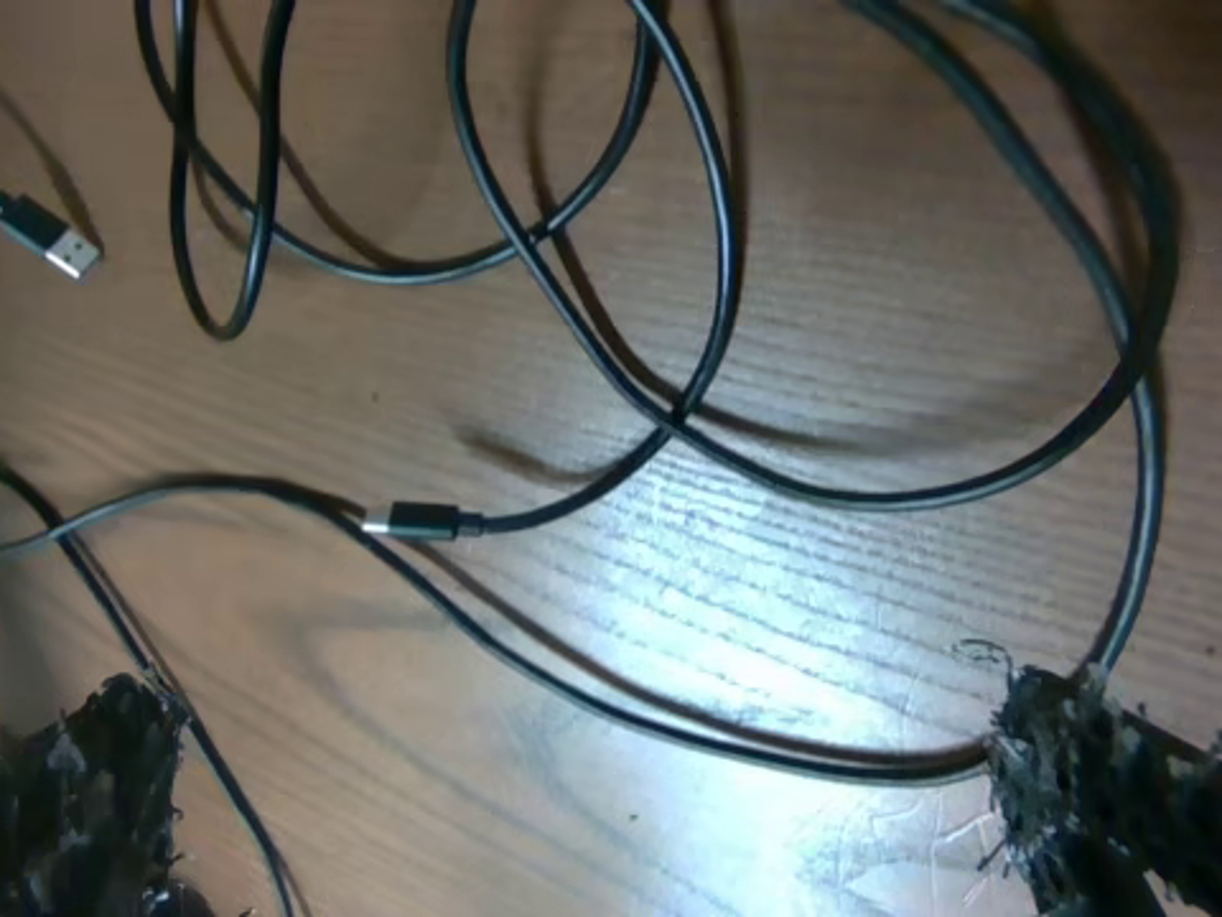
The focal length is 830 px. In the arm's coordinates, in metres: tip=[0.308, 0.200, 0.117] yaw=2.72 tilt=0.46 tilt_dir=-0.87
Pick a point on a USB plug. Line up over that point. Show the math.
USB plug: at (31, 225)
Spot straight below the gripper: (775, 484)
Error right in the image ~ -0.248 m
Error up in the image ~ 0.065 m
Image right, in the arm's axes = (cos(yaw), sin(yaw)) = (cos(2.72), sin(2.72)) = (-0.912, 0.409)
Image up, in the arm's axes = (-sin(yaw), cos(yaw)) = (-0.409, -0.912)
Move = error right * image right + error up * image up = -0.248 * (-0.912, 0.409) + 0.065 * (-0.409, -0.912) = (0.200, -0.161) m
Goal = tip + move = (0.308, 0.200) + (0.200, -0.161) = (0.508, 0.039) m
Distance to move = sqrt(0.200**2 + (-0.161)**2) = 0.257 m
Lined up before the move (within 0.02 m)? 0.257 >= 0.02, so no
